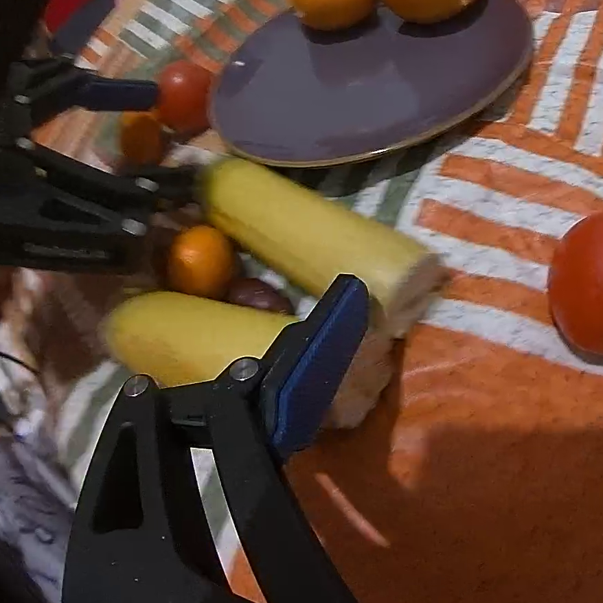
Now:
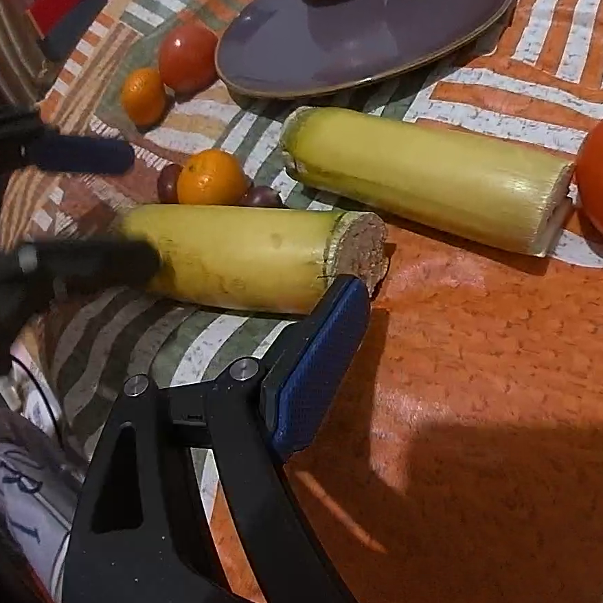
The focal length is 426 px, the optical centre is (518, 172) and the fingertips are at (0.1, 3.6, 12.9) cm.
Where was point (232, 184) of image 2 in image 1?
[225, 264]
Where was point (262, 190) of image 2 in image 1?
[250, 284]
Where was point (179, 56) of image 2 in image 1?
[175, 94]
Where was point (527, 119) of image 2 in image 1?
[542, 204]
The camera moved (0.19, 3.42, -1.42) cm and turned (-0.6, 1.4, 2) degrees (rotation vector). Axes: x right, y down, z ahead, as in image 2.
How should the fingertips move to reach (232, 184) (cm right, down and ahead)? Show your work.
Same point in image 1: (225, 264)
Lens distortion: too large to triangulate
Depth ≈ 14.9 cm
Right of the camera ≈ -12.0 cm
Down from the camera ≈ 0.5 cm
Offset = (right, down, depth) - fingertips = (-12.0, 0.5, 14.9) - (0.1, 3.6, 12.9) = (-12.1, -3.1, 2.0) cm
Would the fingertips close on that exact spot? no
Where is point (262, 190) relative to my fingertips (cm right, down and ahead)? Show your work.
Same point in image 1: (250, 284)
Lens distortion: too large to triangulate
Depth ≈ 14.9 cm
Right of the camera ≈ -10.3 cm
Down from the camera ≈ 0.7 cm
Offset = (right, down, depth) - fingertips = (-10.3, 0.7, 14.9) - (0.1, 3.6, 12.9) = (-10.4, -2.9, 2.0) cm
Would the fingertips close on that exact spot? no
